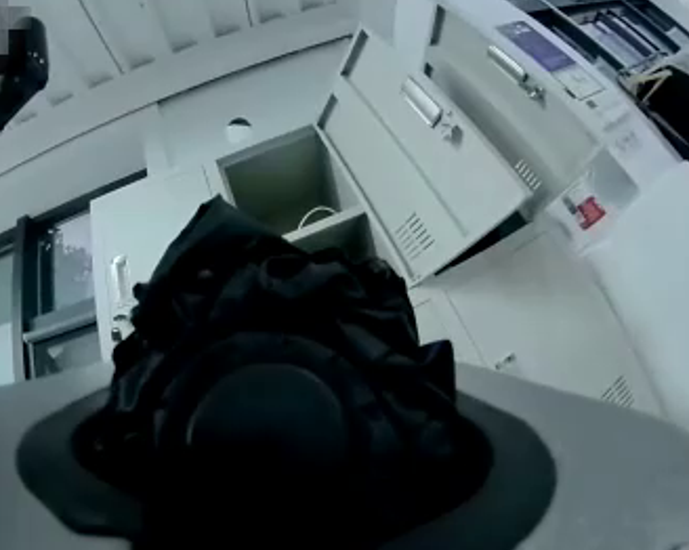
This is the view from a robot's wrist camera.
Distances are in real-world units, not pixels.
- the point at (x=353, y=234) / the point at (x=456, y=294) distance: 307 millimeters
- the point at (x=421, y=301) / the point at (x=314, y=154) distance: 451 millimeters
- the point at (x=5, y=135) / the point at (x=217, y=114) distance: 1193 millimeters
